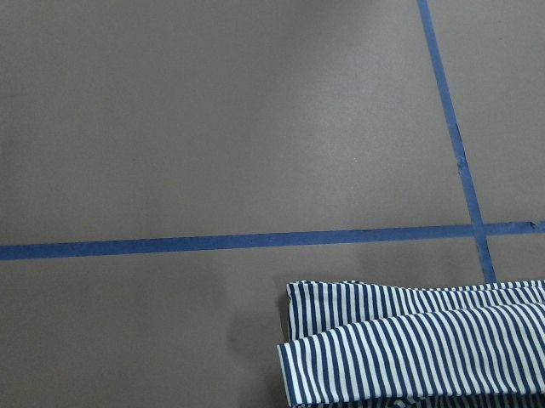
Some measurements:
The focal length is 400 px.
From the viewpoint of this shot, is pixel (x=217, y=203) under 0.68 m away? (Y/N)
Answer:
Y
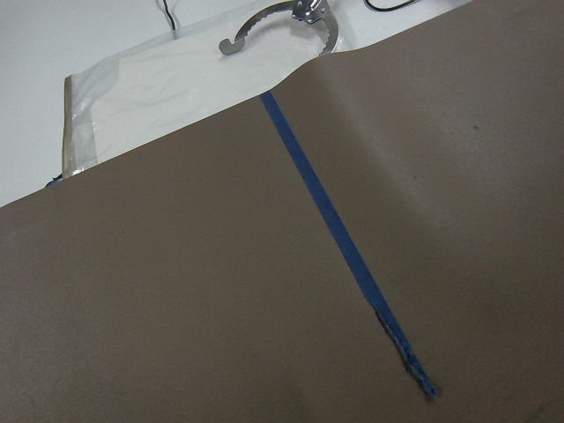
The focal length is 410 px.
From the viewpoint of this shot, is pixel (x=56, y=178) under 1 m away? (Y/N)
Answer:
Y
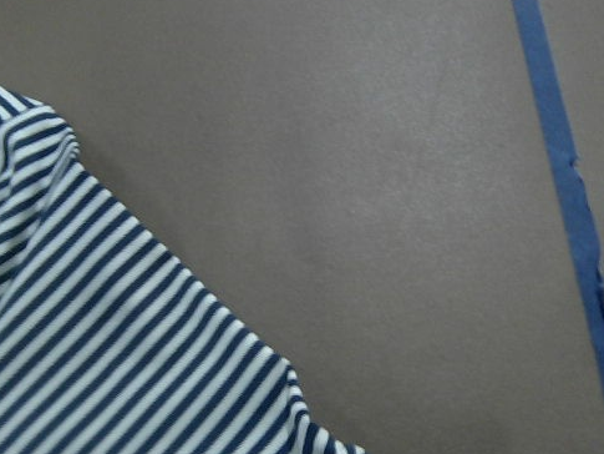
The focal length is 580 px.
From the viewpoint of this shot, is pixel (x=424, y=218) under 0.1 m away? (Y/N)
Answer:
N
